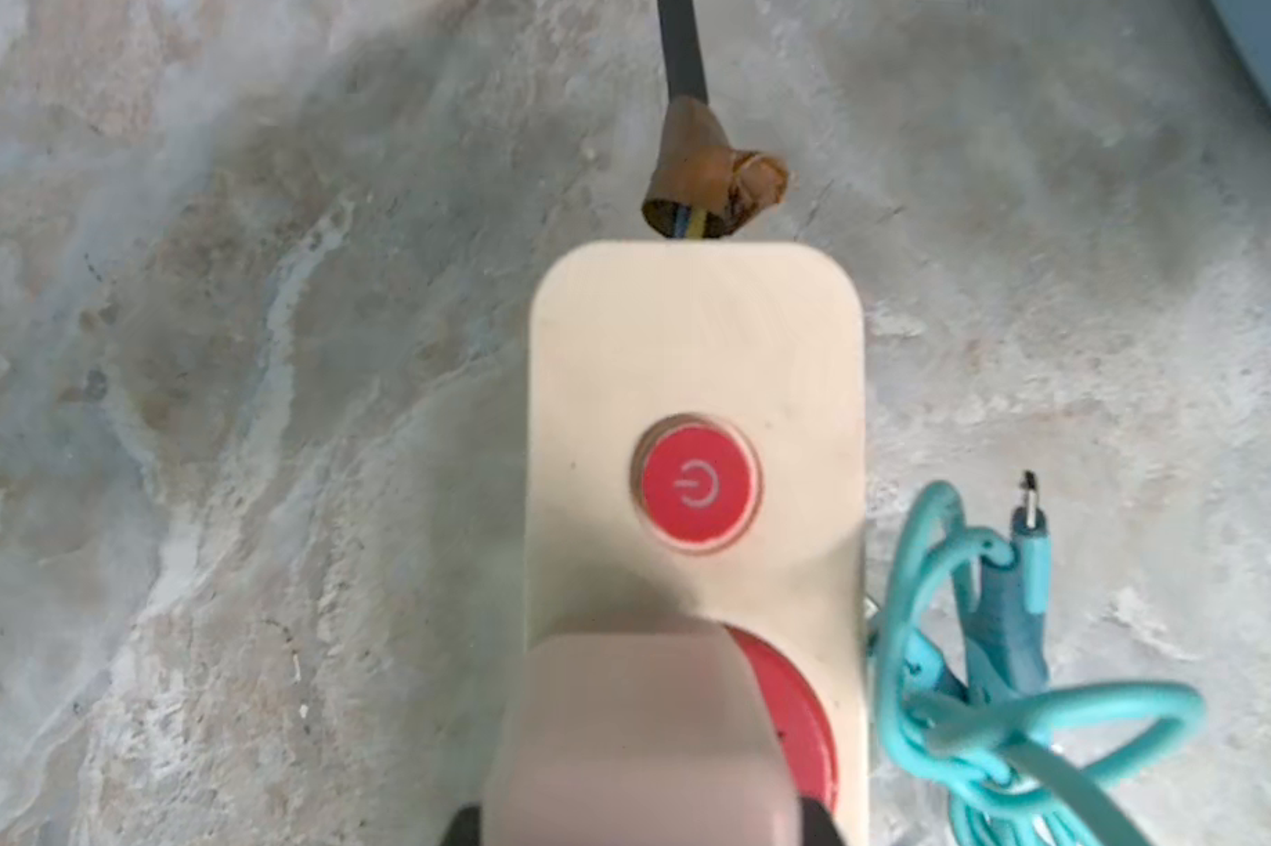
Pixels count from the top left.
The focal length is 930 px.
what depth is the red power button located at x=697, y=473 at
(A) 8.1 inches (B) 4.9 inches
(B)
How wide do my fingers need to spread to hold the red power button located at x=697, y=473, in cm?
1.6 centimetres
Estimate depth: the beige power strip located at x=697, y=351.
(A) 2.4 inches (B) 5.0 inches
(B)
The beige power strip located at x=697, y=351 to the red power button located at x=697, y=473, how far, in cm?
1.5 centimetres
